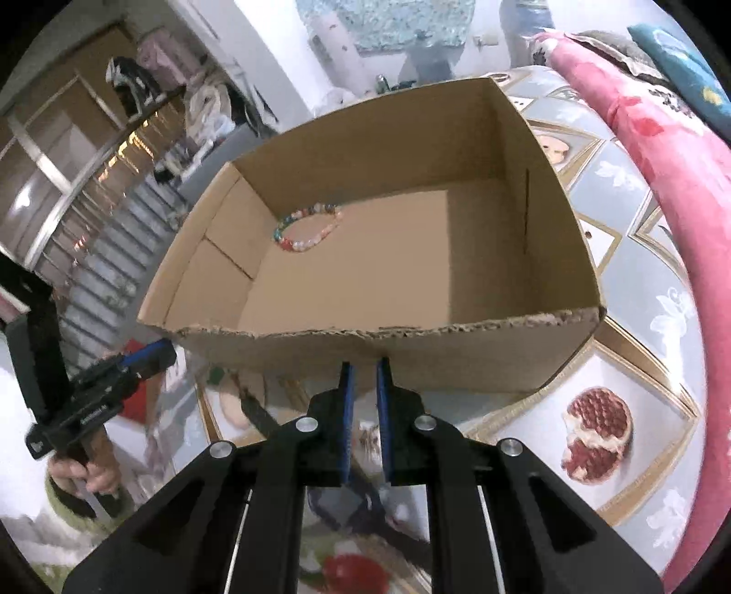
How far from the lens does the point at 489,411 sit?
0.161 m

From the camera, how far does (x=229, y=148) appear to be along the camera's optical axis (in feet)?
4.249

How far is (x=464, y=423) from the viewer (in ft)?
0.539

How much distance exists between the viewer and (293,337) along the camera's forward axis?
125 mm

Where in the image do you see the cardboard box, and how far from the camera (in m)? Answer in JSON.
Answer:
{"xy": [366, 274], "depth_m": 0.255}

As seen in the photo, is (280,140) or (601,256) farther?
(280,140)

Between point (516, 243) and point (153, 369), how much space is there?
1.019 feet

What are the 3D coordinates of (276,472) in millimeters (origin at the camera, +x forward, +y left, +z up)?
(57, 21, -41)

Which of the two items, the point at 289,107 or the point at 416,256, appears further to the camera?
the point at 289,107

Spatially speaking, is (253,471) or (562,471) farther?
(562,471)

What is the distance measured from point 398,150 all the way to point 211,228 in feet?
0.687

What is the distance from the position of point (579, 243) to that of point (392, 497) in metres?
0.183

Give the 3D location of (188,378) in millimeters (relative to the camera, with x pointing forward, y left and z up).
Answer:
(295, 218, -96)

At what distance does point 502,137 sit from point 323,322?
23.4 cm

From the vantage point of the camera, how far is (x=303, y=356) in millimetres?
150

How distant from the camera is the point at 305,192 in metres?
0.321

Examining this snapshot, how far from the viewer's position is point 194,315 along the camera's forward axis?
240mm

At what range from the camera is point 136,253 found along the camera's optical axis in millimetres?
1828
